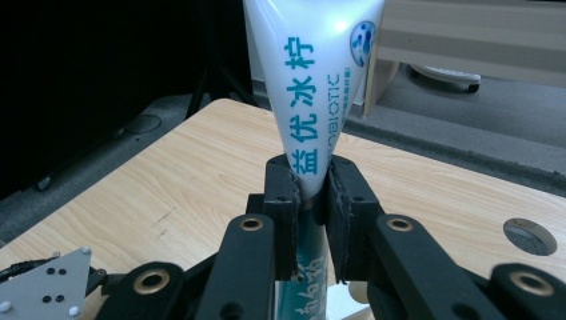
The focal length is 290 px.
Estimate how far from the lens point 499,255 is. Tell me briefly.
I'd say 0.3 m.
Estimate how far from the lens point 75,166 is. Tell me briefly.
I'd say 1.5 m.
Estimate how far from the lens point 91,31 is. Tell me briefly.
I'd say 1.2 m.
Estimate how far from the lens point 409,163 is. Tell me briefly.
I'd say 0.4 m.
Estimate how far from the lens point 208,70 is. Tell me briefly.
I'd say 1.5 m.
